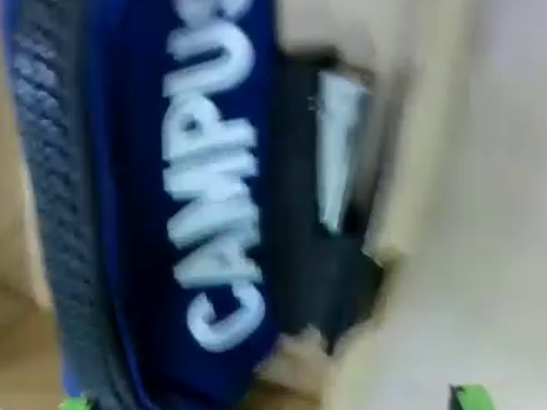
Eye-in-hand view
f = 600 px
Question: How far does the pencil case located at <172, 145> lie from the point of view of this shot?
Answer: about 20.5 cm

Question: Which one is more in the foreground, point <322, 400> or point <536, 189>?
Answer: point <536, 189>

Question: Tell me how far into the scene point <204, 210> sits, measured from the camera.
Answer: about 22.3 cm

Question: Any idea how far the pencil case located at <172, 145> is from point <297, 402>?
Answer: about 14.3 cm

